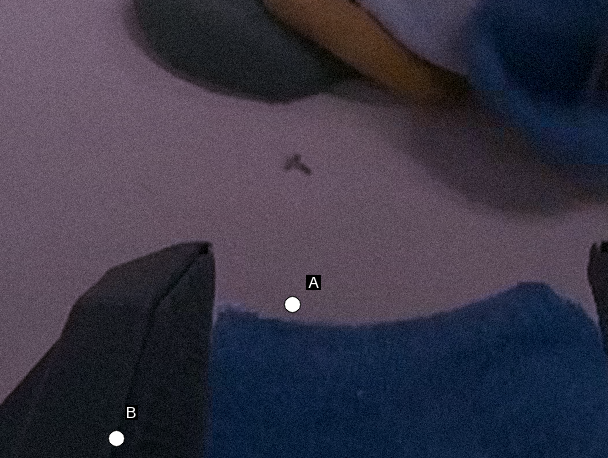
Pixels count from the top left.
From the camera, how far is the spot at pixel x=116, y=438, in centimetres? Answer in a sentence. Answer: The distance between the camera and the spot at pixel x=116, y=438 comes out to 6.5 cm.
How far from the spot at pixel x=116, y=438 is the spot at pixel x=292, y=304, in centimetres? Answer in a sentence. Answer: The straight-line distance between the spot at pixel x=292, y=304 and the spot at pixel x=116, y=438 is 12.5 cm.
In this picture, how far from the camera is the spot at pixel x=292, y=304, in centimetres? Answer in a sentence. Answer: The range from the camera to the spot at pixel x=292, y=304 is 19.0 cm.
